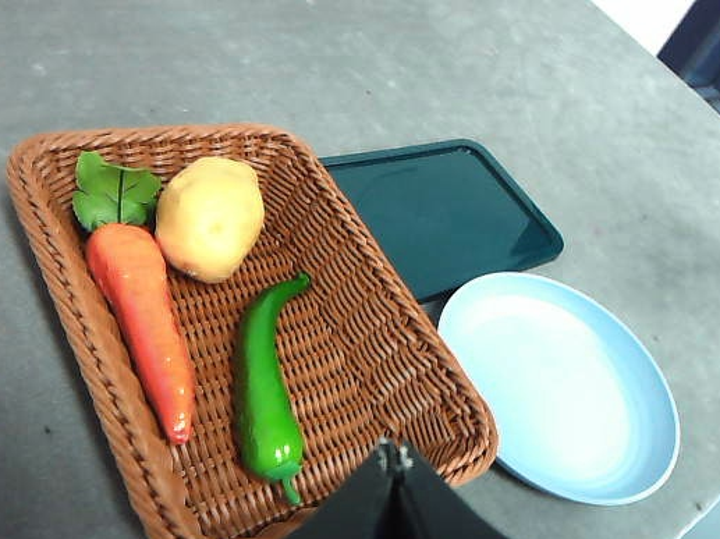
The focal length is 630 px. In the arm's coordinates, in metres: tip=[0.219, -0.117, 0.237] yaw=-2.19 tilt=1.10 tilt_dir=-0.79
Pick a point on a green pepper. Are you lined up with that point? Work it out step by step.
Green pepper: pixel (266, 386)
Spot straight below the gripper: below the image
Offset right in the image ≈ -0.016 m
Offset up in the image ≈ 0.143 m
Image right, in the arm's axes = (cos(yaw), sin(yaw)) = (cos(-2.19), sin(-2.19)) = (-0.580, -0.814)
Image up, in the arm's axes = (-sin(yaw), cos(yaw)) = (0.814, -0.580)
Move = offset right * image right + offset up * image up = -0.016 * (-0.580, -0.814) + 0.143 * (0.814, -0.580) = (0.126, -0.070) m
Goal = tip + move = (0.219, -0.117) + (0.126, -0.070) = (0.345, -0.187) m
Length of the move = sqrt(0.126^2 + (-0.070)^2) = 0.144 m
Lined up (within 0.02 m)? 0.144 >= 0.02, so no
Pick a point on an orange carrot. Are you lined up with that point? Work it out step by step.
Orange carrot: pixel (142, 321)
Spot straight below the gripper: below the image
Offset right in the image ≈ -0.088 m
Offset up in the image ≈ 0.168 m
Image right, in the arm's axes = (cos(yaw), sin(yaw)) = (cos(-2.19), sin(-2.19)) = (-0.580, -0.814)
Image up, in the arm's axes = (-sin(yaw), cos(yaw)) = (0.814, -0.580)
Move = offset right * image right + offset up * image up = -0.088 * (-0.580, -0.814) + 0.168 * (0.814, -0.580) = (0.188, -0.026) m
Goal = tip + move = (0.219, -0.117) + (0.188, -0.026) = (0.407, -0.143) m
Length of the move = sqrt(0.188^2 + (-0.026)^2) = 0.190 m
Lined up (within 0.02 m)? 0.190 >= 0.02, so no
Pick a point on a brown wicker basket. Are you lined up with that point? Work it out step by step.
Brown wicker basket: pixel (398, 362)
Spot straight below the gripper: below the image
Offset right in the image ≈ 0.064 m
Offset up in the image ≈ 0.183 m
Image right, in the arm's axes = (cos(yaw), sin(yaw)) = (cos(-2.19), sin(-2.19)) = (-0.580, -0.814)
Image up, in the arm's axes = (-sin(yaw), cos(yaw)) = (0.814, -0.580)
Move = offset right * image right + offset up * image up = 0.064 * (-0.580, -0.814) + 0.183 * (0.814, -0.580) = (0.112, -0.158) m
Goal = tip + move = (0.219, -0.117) + (0.112, -0.158) = (0.331, -0.275) m
Length of the move = sqrt(0.112^2 + (-0.158)^2) = 0.194 m
Lined up (within 0.02 m)? 0.194 >= 0.02, so no
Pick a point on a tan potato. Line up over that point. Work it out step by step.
Tan potato: pixel (210, 215)
Spot straight below the gripper: below the image
Offset right in the image ≈ -0.066 m
Offset up in the image ≈ 0.235 m
Image right, in the arm's axes = (cos(yaw), sin(yaw)) = (cos(-2.19), sin(-2.19)) = (-0.580, -0.814)
Image up, in the arm's axes = (-sin(yaw), cos(yaw)) = (0.814, -0.580)
Move = offset right * image right + offset up * image up = -0.066 * (-0.580, -0.814) + 0.235 * (0.814, -0.580) = (0.230, -0.083) m
Goal = tip + move = (0.219, -0.117) + (0.230, -0.083) = (0.449, -0.200) m
Length of the move = sqrt(0.230^2 + (-0.083)^2) = 0.245 m
Lined up before moving (within 0.02 m)? 0.245 >= 0.02, so no
